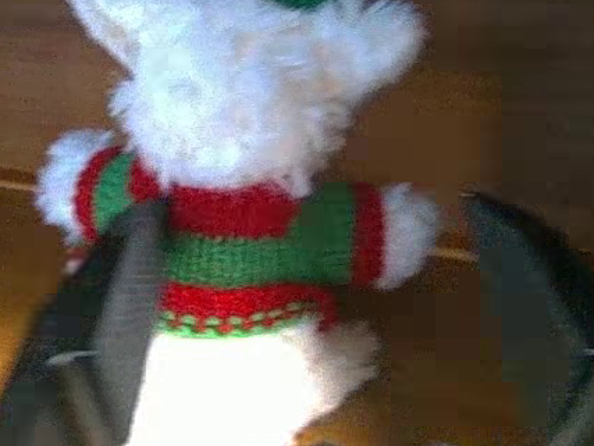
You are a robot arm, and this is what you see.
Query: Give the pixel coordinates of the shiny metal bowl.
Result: Not found.
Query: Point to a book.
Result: Not in this picture.
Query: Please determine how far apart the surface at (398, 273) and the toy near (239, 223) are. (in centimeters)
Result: Approx. 6.0 cm.
